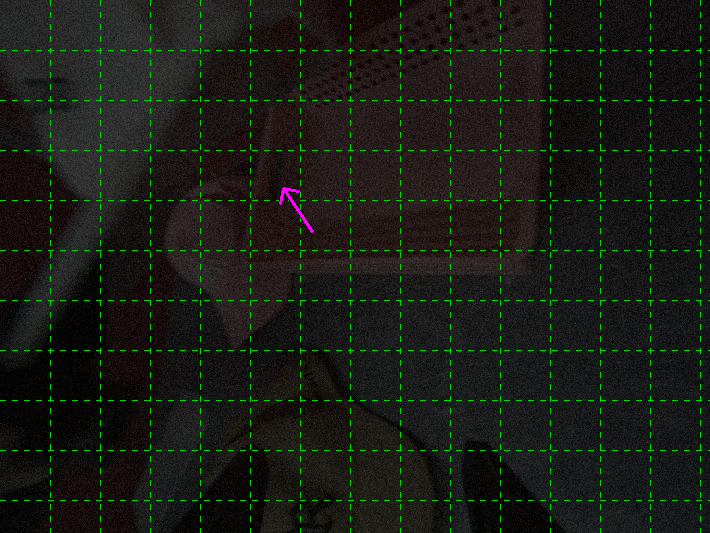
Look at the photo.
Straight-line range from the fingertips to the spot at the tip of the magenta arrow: 42.2 cm.
